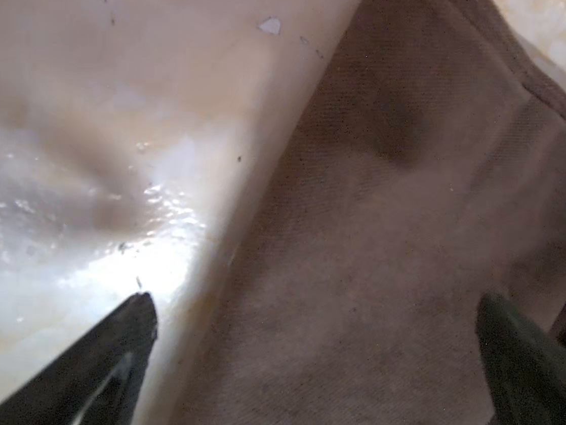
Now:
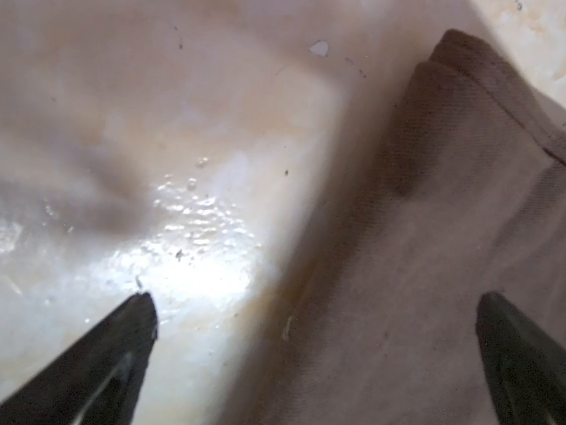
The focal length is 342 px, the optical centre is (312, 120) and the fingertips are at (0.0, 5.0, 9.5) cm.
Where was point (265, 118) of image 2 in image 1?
[212, 99]
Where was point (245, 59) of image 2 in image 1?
[187, 35]
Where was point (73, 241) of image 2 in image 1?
out of view
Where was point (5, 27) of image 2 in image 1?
out of view
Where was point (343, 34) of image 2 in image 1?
[296, 11]
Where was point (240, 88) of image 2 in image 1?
[183, 68]
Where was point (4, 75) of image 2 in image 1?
out of view
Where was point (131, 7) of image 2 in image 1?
out of view
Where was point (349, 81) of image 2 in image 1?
[305, 62]
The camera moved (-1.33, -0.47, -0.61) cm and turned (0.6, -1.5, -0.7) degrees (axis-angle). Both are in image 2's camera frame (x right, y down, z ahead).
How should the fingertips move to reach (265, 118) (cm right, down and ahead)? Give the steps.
Same point in image 1: (212, 99)
Lens distortion: small
Corrected for the turn = (212, 99) rotated by (-0.6, 1.5, 0.7) degrees = (222, 102)
Shift in x = 222 − 265 = -43 px
Pixels from centre = 222 − 312 = -90 px
Depth = (focal length × move right − pixels from centre × move ahead) ÷ shift = (342 × (-1.33) − (-90) × (-0.61)) ÷ (-43) = (-454.86 − 54.9) ÷ (-43) = -509.76 ÷ (-43) = 11.9 cm
Right of the camera = (x − centre x) × depth ÷ focal length = (265 − 312) × 11.9 ÷ 342 = -1.6 cm
Down from the camera = (y − centre y) × depth ÷ focal length = (118 − 120) × 11.9 ÷ 342 = -0.1 cm
Offset = (right, down, depth) − fingertips = (-1.6, -0.1, 11.9) − (0.0, 5.0, 9.5) = (-1.6, -5.1, 2.4) cm
Would the fingertips close on that exact spot? no
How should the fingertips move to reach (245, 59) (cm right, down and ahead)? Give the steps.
Same point in image 1: (187, 35)
Lens distortion: small
Corrected for the turn = (187, 35) rotated by (-0.6, 1.5, 0.7) degrees = (198, 38)
Shift in x = 198 − 245 = -47 px
Pixels from centre = 198 − 312 = -114 px
Depth = (focal length × move right − pixels from centre × move ahead) ÷ shift = (342 × (-1.33) − (-114) × (-0.61)) ÷ (-47) = (-454.86 − 69.54) ÷ (-47) = -524.4 ÷ (-47) = 11.2 cm
Right of the camera = (x − centre x) × depth ÷ focal length = (245 − 312) × 11.2 ÷ 342 = -2.2 cm
Down from the camera = (y − centre y) × depth ÷ focal length = (59 − 120) × 11.2 ÷ 342 = -2.0 cm
Offset = (right, down, depth) − fingertips = (-2.2, -2.0, 11.2) − (0.0, 5.0, 9.5) = (-2.2, -7.0, 1.7) cm
Would the fingertips close on that exact spot? no
